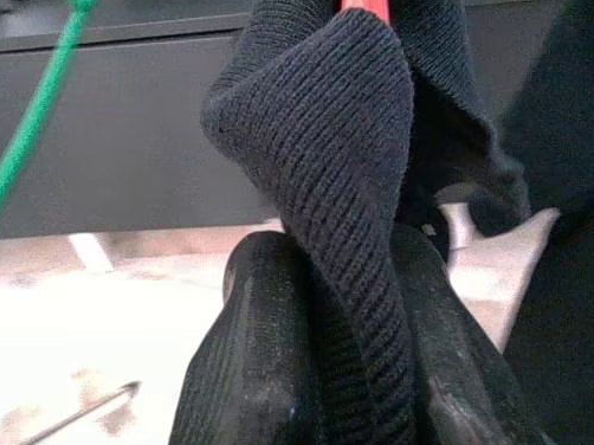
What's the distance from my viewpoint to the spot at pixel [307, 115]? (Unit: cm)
6.7 cm.
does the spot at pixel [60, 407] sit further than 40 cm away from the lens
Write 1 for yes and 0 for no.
1
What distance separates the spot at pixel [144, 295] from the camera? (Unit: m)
0.964 m.
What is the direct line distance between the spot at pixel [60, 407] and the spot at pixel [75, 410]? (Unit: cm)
2.6 cm.
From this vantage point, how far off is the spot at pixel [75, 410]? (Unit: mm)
821 mm.
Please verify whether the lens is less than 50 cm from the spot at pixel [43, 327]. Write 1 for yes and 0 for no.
0
